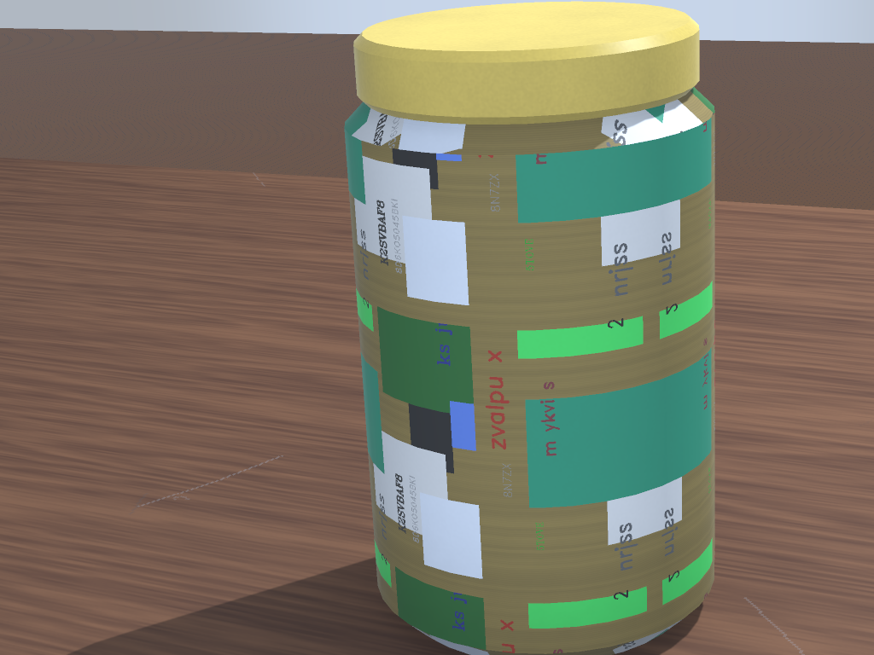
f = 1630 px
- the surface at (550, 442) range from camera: 344 millimetres
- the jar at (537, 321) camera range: 336 millimetres
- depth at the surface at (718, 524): 431 millimetres
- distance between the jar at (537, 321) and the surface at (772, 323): 267 millimetres
